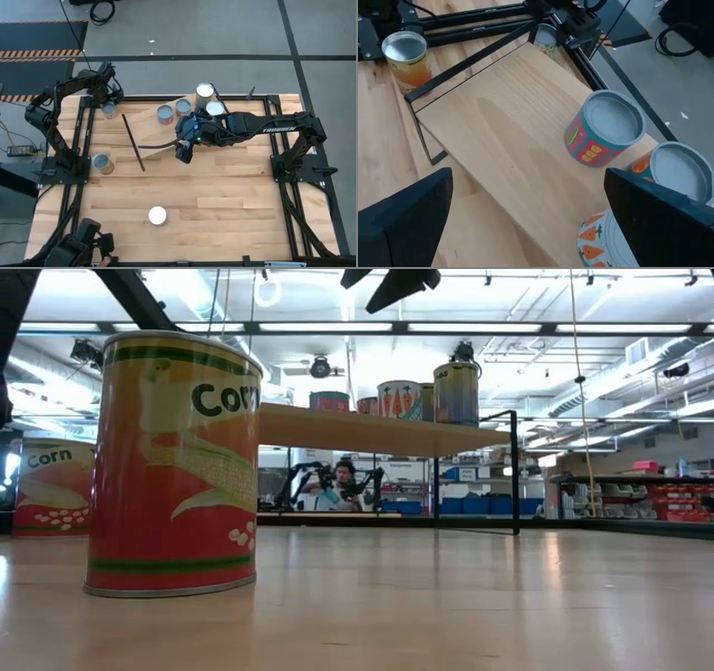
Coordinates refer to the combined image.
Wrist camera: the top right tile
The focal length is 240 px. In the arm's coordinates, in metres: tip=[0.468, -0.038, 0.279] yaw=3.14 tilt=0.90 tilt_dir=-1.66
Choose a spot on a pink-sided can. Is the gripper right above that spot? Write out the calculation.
Pink-sided can: at (605, 127)
Going straight down, the gripper lands at: (496, 246)
Error right in the image ≈ 0.092 m
Error up in the image ≈ 0.085 m
Image right, in the arm's axes = (cos(yaw), sin(yaw)) = (cos(3.14), sin(3.14)) = (-1.000, 0.002)
Image up, in the arm's axes = (-sin(yaw), cos(yaw)) = (-0.002, -1.000)
Move = error right × image right + error up × image up = 0.092 × (-1.000, 0.002) + 0.085 × (-0.002, -1.000) = (-0.092, -0.085) m
New position = tip + move = (0.468, -0.038) + (-0.092, -0.085) = (0.376, -0.123) m
Length of the move = √((-0.092)² + (-0.085)²) = 0.125 m
Lined up (within 0.02 m)? 0.125 ≥ 0.02, so no
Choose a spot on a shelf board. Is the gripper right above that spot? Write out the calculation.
Shelf board: at (496, 141)
Going straight down, the gripper lands at: (496, 246)
Error right in the image ≈ -0.011 m
Error up in the image ≈ 0.091 m
Image right, in the arm's axes = (cos(yaw), sin(yaw)) = (cos(3.14), sin(3.14)) = (-1.000, 0.002)
Image up, in the arm's axes = (-sin(yaw), cos(yaw)) = (-0.002, -1.000)
Move = error right × image right + error up × image up = -0.011 × (-1.000, 0.002) + 0.091 × (-0.002, -1.000) = (0.011, -0.091) m
New position = tip + move = (0.468, -0.038) + (0.011, -0.091) = (0.479, -0.129) m
Length of the move = √(0.011² + (-0.091)²) = 0.092 m
Lined up (within 0.02 m)? 0.092 ≥ 0.02, so no
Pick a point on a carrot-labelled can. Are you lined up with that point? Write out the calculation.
Carrot-labelled can: at (599, 230)
Going straight down, the gripper lands at: (496, 246)
Error right in the image ≈ 0.074 m
Error up in the image ≈ -0.007 m, after correcting for the viewing angle (in raw pixels, the point is above the landing spot)
Image right, in the arm's axes = (cos(yaw), sin(yaw)) = (cos(3.14), sin(3.14)) = (-1.000, 0.002)
Image up, in the arm's axes = (-sin(yaw), cos(yaw)) = (-0.002, -1.000)
Move = error right × image right + error up × image up = 0.074 × (-1.000, 0.002) + (-0.007) × (-0.002, -1.000) = (-0.074, 0.007) m
New position = tip + move = (0.468, -0.038) + (-0.074, 0.007) = (0.394, -0.031) m
Length of the move = √((-0.074)² + 0.007²) = 0.074 m
Lined up (within 0.02 m)? 0.074 ≥ 0.02, so no
